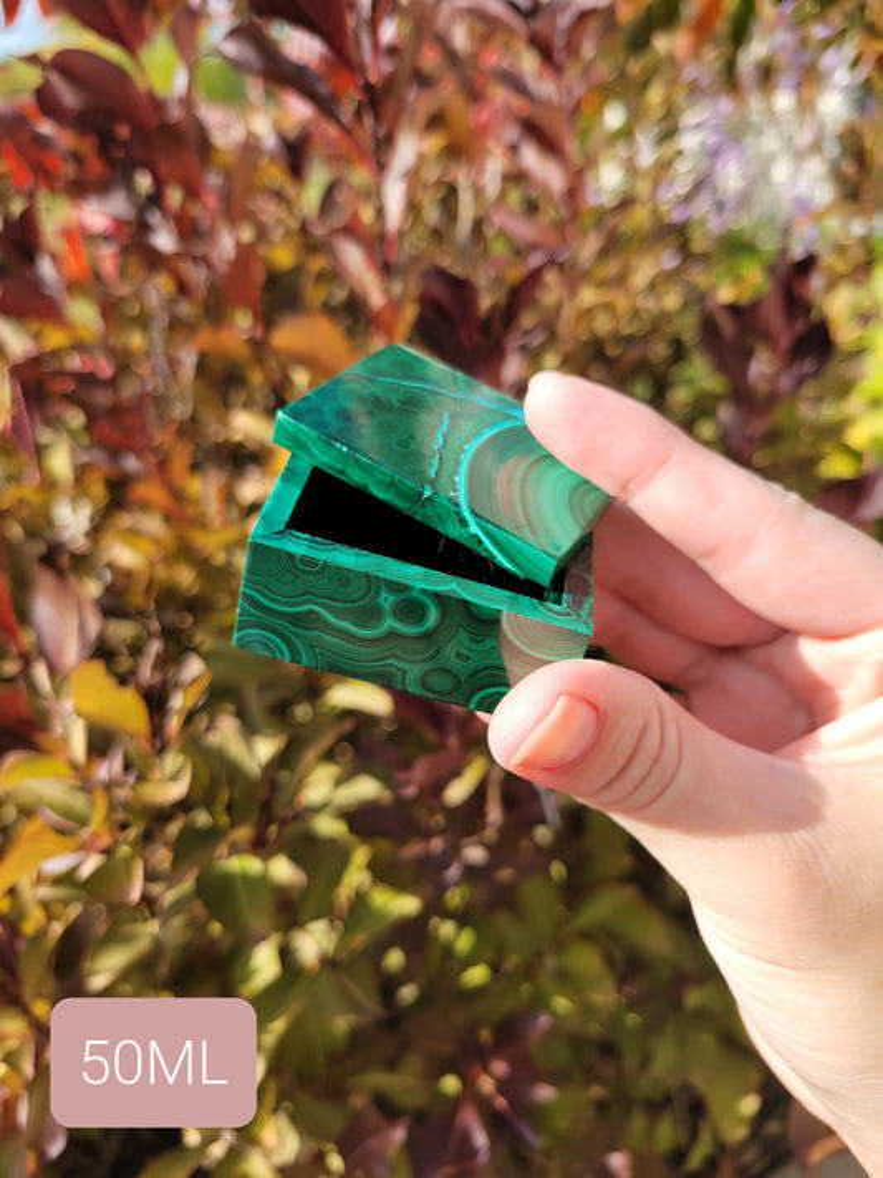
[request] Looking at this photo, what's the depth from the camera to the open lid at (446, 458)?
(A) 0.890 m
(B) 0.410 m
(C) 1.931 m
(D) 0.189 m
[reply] D
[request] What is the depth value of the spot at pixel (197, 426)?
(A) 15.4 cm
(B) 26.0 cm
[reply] B
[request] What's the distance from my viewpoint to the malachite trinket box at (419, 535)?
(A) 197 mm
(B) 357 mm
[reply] A
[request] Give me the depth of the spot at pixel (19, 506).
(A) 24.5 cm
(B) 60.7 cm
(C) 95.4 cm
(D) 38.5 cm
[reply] A
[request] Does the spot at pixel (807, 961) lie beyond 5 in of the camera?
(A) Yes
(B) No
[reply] A
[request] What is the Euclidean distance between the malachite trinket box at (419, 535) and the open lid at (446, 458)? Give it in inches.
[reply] 0.6 in
